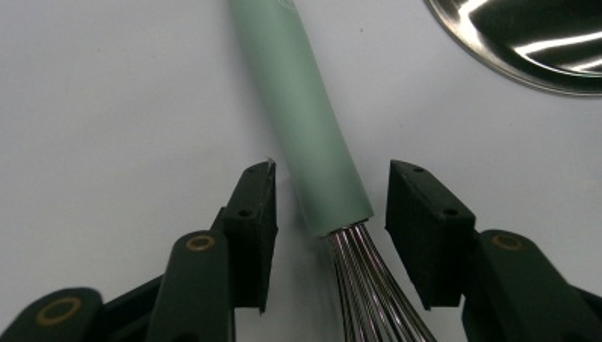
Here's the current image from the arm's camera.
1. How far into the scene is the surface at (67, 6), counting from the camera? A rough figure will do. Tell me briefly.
Seen from the camera, the surface at (67, 6) lies at a depth of 14 centimetres.
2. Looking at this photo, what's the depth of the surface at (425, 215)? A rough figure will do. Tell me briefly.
Looking through the camera, the surface at (425, 215) is about 7 centimetres away.
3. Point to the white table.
(91, 87)
